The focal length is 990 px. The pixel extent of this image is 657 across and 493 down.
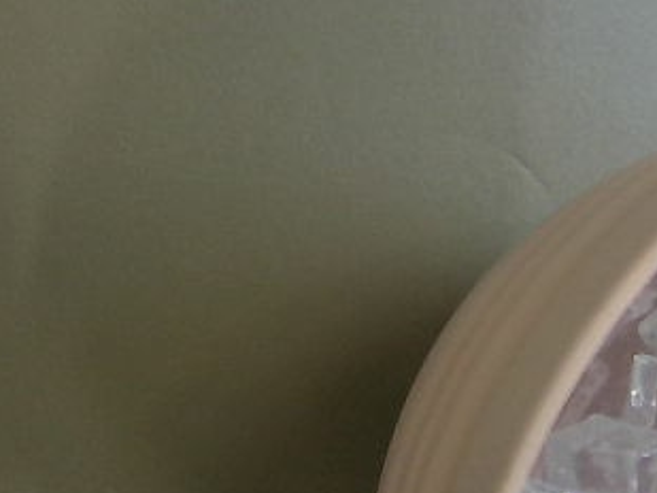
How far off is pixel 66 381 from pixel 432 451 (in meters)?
0.084

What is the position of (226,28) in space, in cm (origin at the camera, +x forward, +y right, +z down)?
(21.1, -2.2, -4.7)

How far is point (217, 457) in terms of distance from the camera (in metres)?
0.222

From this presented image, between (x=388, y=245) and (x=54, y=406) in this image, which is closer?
(x=54, y=406)

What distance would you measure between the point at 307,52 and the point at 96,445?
0.096m

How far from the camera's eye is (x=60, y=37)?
0.197 m

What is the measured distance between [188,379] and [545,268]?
0.087m

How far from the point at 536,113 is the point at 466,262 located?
42 mm

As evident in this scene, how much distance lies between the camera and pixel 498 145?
245mm

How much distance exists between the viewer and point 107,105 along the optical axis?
0.664ft

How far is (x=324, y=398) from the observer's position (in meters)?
0.232

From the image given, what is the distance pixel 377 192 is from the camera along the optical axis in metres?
0.232

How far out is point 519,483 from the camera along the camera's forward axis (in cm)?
13.8

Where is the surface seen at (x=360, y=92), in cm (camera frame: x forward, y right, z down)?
(22.7, 0.7, -3.6)

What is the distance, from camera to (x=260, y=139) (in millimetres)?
218

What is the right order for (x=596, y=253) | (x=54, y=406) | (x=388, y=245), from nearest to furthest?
(x=596, y=253), (x=54, y=406), (x=388, y=245)

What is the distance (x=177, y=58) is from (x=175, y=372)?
0.067 metres

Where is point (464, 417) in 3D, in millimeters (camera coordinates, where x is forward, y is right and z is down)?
(155, 21, 27)

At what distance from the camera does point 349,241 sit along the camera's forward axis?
9.07 inches

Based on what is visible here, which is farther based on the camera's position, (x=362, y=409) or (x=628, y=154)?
(x=628, y=154)

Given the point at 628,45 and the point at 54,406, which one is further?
the point at 628,45

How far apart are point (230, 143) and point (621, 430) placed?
0.104 metres

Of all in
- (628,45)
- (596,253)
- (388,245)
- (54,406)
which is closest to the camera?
(596,253)
